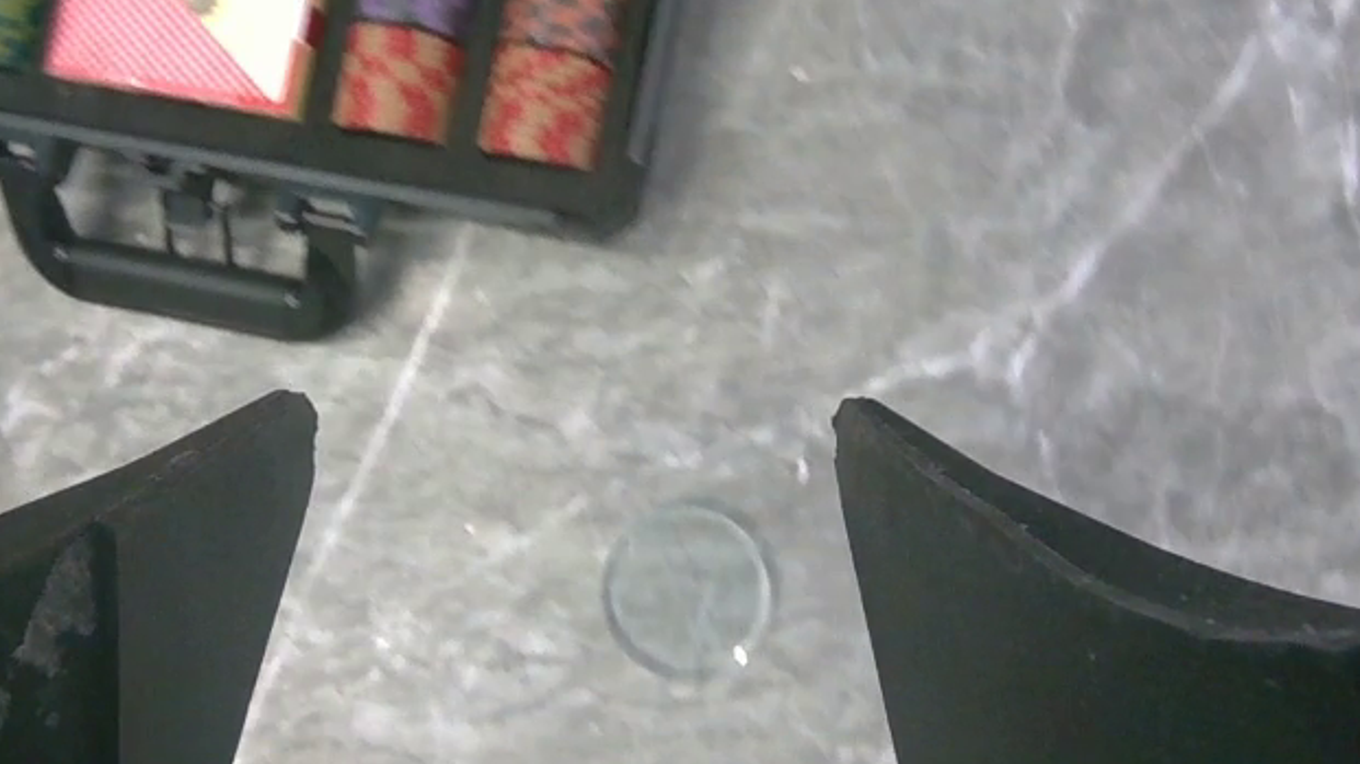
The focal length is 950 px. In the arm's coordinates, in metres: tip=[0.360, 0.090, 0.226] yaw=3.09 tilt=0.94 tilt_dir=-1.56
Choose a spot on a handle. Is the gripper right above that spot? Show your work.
Handle: at (125, 276)
Spot straight below the gripper: (648, 380)
Error right in the picture ~ -0.198 m
Error up in the picture ~ 0.040 m
Picture right, in the arm's axes = (cos(yaw), sin(yaw)) = (cos(3.09), sin(3.09)) = (-0.999, 0.052)
Picture up, in the arm's axes = (-sin(yaw), cos(yaw)) = (-0.052, -0.999)
Move = error right * picture right + error up * picture up = -0.198 * (-0.999, 0.052) + 0.040 * (-0.052, -0.999) = (0.196, -0.050) m
Goal = tip + move = (0.360, 0.090) + (0.196, -0.050) = (0.556, 0.040) m
Distance to move = sqrt(0.196**2 + (-0.050)**2) = 0.202 m
Lined up (within 0.02 m)? 0.202 >= 0.02, so no
